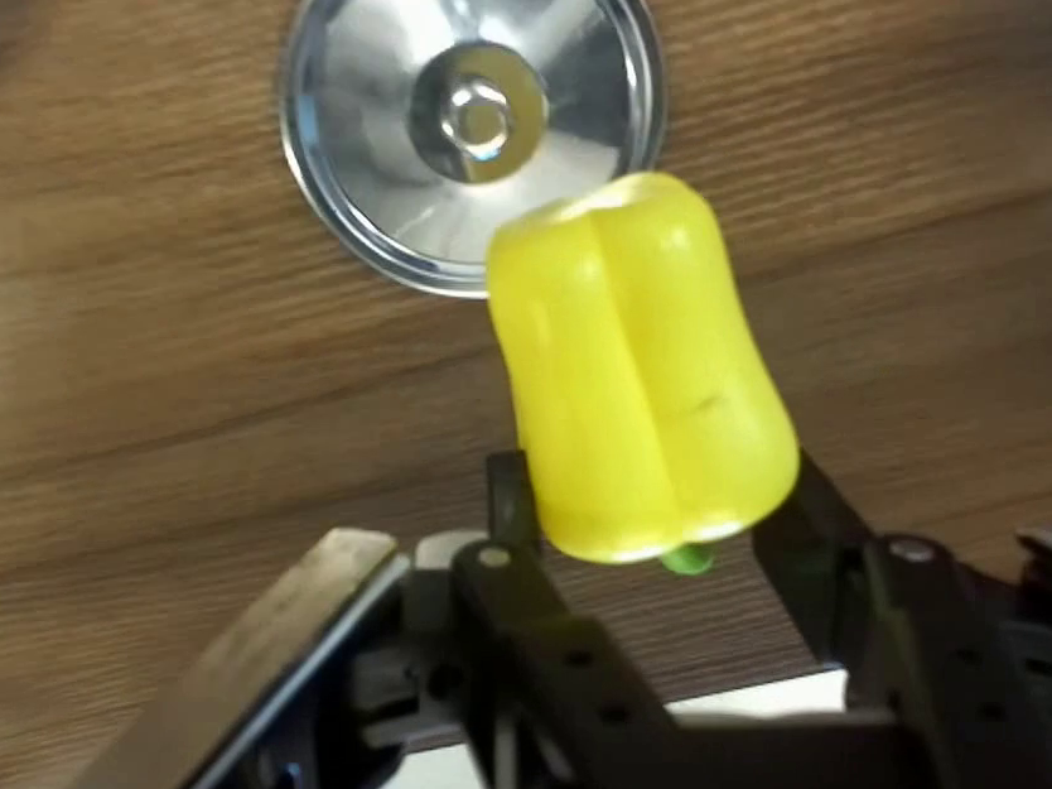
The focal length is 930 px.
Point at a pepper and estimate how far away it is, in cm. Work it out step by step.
Position in the image: (640, 365)
Edges: (565, 200), (693, 544)
Span in the image = √((693 - 565)² + (544 - 200)²) = 367 px
Actual span ≈ 6.1 cm
Depth = focal length · actual span / span in the image = 930 · 6.1 / 367 = 15.5 cm
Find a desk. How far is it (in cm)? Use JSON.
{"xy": [110, 385], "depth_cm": 27.6}
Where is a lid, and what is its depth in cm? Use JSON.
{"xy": [474, 116], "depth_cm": 24.1}
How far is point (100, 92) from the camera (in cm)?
23.7
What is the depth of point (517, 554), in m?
0.13
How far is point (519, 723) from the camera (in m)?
0.10
